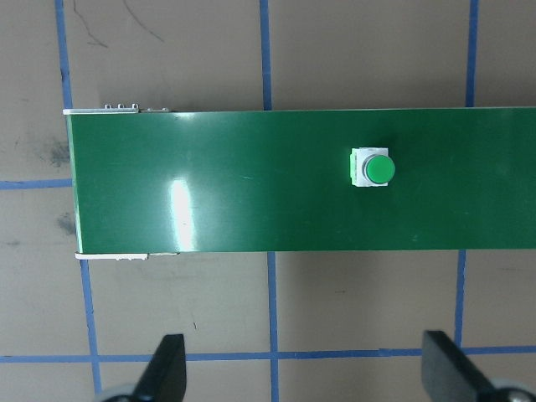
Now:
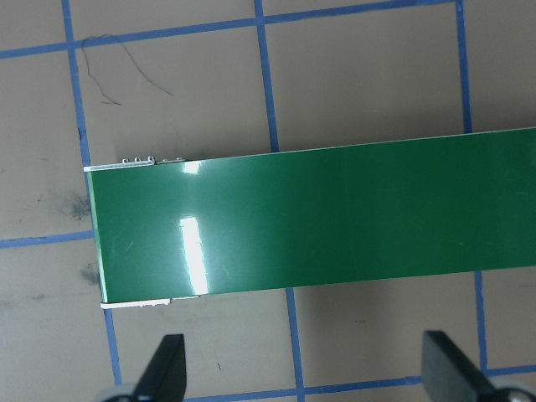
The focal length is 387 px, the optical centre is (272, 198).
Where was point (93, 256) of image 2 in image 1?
[71, 205]
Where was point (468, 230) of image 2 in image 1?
[458, 207]
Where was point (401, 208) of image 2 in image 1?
[393, 179]
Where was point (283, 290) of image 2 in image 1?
[265, 253]
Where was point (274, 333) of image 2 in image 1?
[252, 297]
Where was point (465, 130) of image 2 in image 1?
[466, 103]
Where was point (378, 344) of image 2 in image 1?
[355, 315]
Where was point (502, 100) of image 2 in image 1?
[508, 76]
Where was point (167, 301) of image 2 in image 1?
[145, 256]
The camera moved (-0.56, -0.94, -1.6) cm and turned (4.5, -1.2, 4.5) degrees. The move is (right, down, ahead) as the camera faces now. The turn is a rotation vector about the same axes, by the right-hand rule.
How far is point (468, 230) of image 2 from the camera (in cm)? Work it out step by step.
Match in image 1: (458, 207)
Lens distortion: small
Corrected for the turn = (458, 207) rotated by (-4.5, 1.2, -4.5) degrees = (470, 223)
Shift in y = 223 - 230 = -7 px, too small to triangulate
Depth: about 42.9 cm
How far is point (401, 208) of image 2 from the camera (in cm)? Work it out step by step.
Match in image 1: (393, 179)
Lens distortion: small
Corrected for the turn = (393, 179) rotated by (-4.5, 1.2, -4.5) degrees = (401, 200)
Shift in y = 200 - 208 = -8 px, too small to triangulate
Depth: about 43.0 cm
